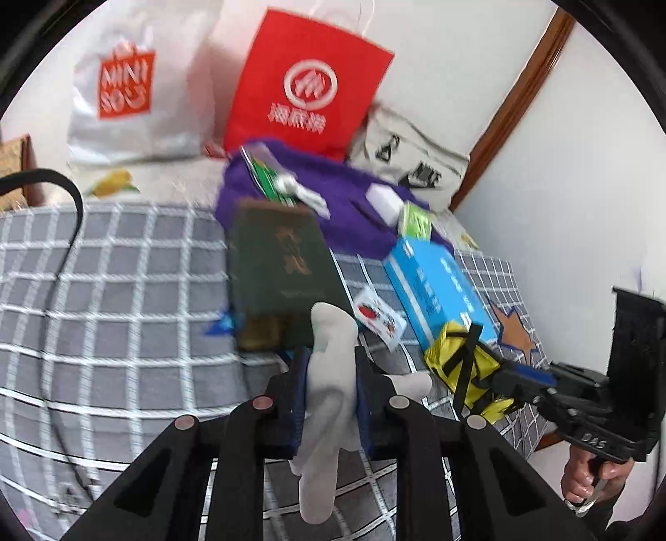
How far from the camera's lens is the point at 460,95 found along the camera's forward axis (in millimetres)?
491

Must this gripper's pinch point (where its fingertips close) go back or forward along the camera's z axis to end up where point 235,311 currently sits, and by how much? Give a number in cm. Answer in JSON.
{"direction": "forward", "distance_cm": 5.2}

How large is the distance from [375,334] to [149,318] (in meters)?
0.212

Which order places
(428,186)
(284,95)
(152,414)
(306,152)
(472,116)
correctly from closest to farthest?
(152,414) < (284,95) < (306,152) < (428,186) < (472,116)

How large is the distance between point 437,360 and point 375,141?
1.386ft

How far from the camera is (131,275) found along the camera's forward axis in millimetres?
178

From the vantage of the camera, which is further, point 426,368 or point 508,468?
point 426,368

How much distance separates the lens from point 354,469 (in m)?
0.162

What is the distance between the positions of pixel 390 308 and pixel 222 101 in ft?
1.425

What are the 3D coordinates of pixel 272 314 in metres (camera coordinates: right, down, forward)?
(-0.035, 0.016, 0.155)

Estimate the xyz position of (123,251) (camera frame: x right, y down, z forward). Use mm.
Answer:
(-194, -36, 182)

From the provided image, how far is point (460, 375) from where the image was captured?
0.605 feet

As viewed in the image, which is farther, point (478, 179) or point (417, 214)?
point (478, 179)

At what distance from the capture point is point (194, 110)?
25.5 centimetres

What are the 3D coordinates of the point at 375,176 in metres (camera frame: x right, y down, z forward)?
(0.092, -0.220, 0.460)

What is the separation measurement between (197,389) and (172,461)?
11.8 cm

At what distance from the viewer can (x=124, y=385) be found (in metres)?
0.129

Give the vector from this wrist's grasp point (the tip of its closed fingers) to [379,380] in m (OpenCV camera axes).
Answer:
(0.020, 0.000, -0.038)

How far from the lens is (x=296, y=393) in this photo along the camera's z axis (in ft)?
0.272

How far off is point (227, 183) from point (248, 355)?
16.7cm

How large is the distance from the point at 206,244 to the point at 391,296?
0.221 metres

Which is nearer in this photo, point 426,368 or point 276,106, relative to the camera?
point 426,368

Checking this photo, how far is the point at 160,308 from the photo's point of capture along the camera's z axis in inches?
6.98

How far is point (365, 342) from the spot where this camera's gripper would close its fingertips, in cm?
12.2

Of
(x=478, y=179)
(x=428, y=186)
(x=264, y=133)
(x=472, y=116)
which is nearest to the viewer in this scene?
(x=264, y=133)

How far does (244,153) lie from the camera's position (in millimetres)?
285

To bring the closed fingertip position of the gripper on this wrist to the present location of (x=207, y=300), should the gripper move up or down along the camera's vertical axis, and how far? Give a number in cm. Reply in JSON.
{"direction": "up", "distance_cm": 2.6}
